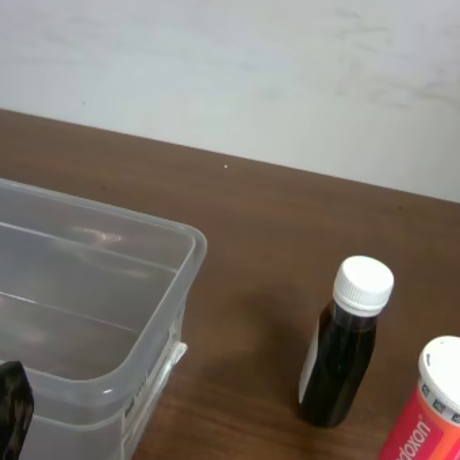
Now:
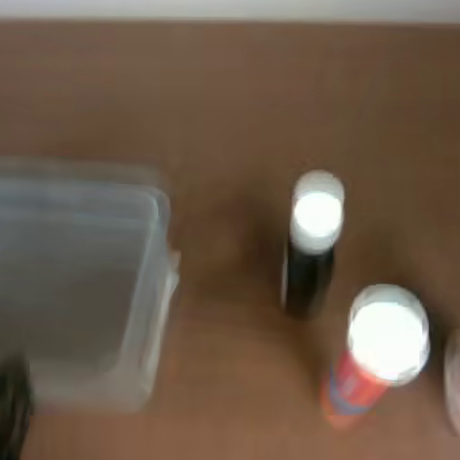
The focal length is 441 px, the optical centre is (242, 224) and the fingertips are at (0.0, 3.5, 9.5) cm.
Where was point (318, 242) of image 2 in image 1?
[367, 300]
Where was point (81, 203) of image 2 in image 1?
[112, 235]
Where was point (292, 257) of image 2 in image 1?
[329, 327]
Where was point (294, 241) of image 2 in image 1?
[337, 299]
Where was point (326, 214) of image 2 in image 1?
[377, 275]
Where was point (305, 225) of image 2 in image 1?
[353, 279]
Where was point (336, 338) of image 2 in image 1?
[356, 450]
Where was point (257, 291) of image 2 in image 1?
[268, 391]
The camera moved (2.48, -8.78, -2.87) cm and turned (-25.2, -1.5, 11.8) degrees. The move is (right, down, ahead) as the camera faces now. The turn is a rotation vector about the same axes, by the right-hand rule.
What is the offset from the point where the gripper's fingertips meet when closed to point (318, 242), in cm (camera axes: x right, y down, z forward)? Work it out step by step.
Same point in image 1: (367, 300)
Lens distortion: small
Without the rotation = (367, 300) rotated by (25.2, 1.5, -11.8) degrees = (377, 73)
Disparity in y = 73 - 242 = -169 px
Pixels from centre = 73 - 224 = -151 px
Depth = (focal length × move down - pixels from centre × move ahead) / disparity = (441 × (-8.78) - (-151) × (-2.87)) / (-169) = (-3871.98 - 433.37) / (-169) = -4305.35 / (-169) = 25.5 cm
Right of the camera = (x - centre x) × depth / focal length = (318 - 242) × 25.5 / 441 = 4.4 cm
Down from the camera = (y - centre y) × depth / focal length = (242 - 224) × 25.5 / 441 = 1.0 cm
Offset = (right, down, depth) - fingertips = (4.4, 1.0, 25.5) - (0.0, 3.5, 9.5) = (4.4, -2.5, 16.0) cm
Would closing now pinch that exact spot? no
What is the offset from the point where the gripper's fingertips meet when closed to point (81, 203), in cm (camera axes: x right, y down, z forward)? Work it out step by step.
Same point in image 1: (112, 235)
Lens distortion: small
Without the rotation = (112, 235) rotated by (25.2, 1.5, -11.8) degrees = (99, 61)
Disparity in y = 61 - 203 = -142 px
Pixels from centre = 61 - 224 = -163 px
Depth = (focal length × move down - pixels from centre × move ahead) / disparity = (441 × (-8.78) - (-163) × (-2.87)) / (-142) = (-3871.98 - 467.81) / (-142) = -4339.79 / (-142) = 30.6 cm
Right of the camera = (x - centre x) × depth / focal length = (81 - 242) × 30.6 / 441 = -11.2 cm
Down from the camera = (y - centre y) × depth / focal length = (203 - 224) × 30.6 / 441 = -1.5 cm
Offset = (right, down, depth) - fingertips = (-11.2, -1.5, 30.6) - (0.0, 3.5, 9.5) = (-11.2, -5.0, 21.1) cm
Would closing now pinch that exact spot? no
